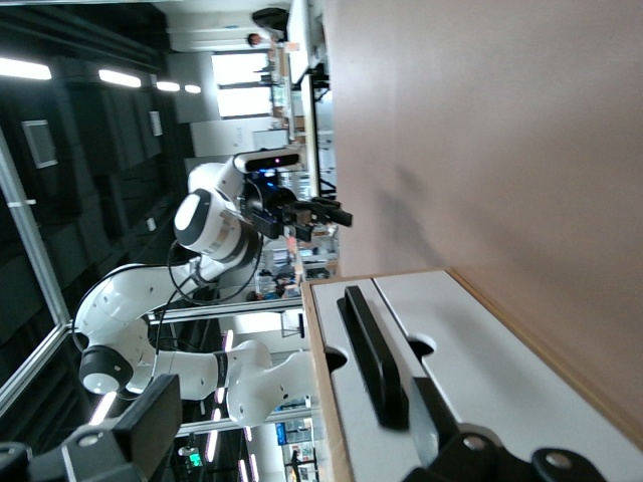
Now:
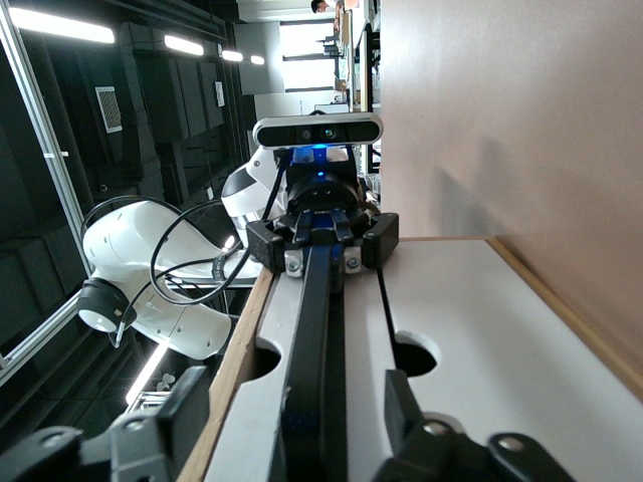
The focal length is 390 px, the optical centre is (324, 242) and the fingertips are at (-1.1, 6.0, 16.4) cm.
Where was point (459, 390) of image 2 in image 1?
[451, 363]
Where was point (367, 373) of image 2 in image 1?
[400, 358]
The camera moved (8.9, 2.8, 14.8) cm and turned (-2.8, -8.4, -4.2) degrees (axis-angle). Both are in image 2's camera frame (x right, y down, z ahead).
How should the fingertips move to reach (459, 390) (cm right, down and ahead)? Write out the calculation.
Same point in image 1: (451, 363)
Lens distortion: small
Corrected for the turn = (451, 363) rotated by (2.8, 8.4, 4.2) degrees = (506, 360)
Shift in x = 506 − 459 = 47 px
Pixels from centre = 506 − 324 = 182 px
Depth = (focal length × move right − pixels from centre × move ahead) / shift = (390 × 8.9 − 182 × 14.8) / 47 = (3471 − 2693.6) / 47 = 777.4 / 47 = 16.5 cm
Right of the camera = (x − centre x) × depth / focal length = (459 − 324) × 16.5 / 390 = 5.7 cm
Down from the camera = (y − centre y) × depth / focal length = (390 − 242) × 16.5 / 390 = 6.3 cm
From the fingertips = (right, down, depth) − fingertips = (5.7, 6.3, 16.5) − (-1.1, 6.0, 16.4) = (6.8, 0.3, 0.1) cm
Between the fingers? no
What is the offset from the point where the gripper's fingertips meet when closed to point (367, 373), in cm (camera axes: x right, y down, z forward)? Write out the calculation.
Same point in image 1: (400, 358)
Lens distortion: small
Corrected for the turn = (400, 358) rotated by (2.8, 8.4, 4.2) degrees = (452, 349)
Shift in x = 452 − 367 = 85 px
Pixels from centre = 452 − 324 = 128 px
Depth = (focal length × move right − pixels from centre × move ahead) / shift = (390 × 8.9 − 128 × 14.8) / 85 = (3471 − 1894.4) / 85 = 1576.6 / 85 = 18.5 cm
Right of the camera = (x − centre x) × depth / focal length = (367 − 324) × 18.5 / 390 = 2.0 cm
Down from the camera = (y − centre y) × depth / focal length = (373 − 242) × 18.5 / 390 = 6.2 cm
From the fingertips = (right, down, depth) − fingertips = (2.0, 6.2, 18.5) − (-1.1, 6.0, 16.4) = (3.1, 0.2, 2.1) cm
Between the fingers? no
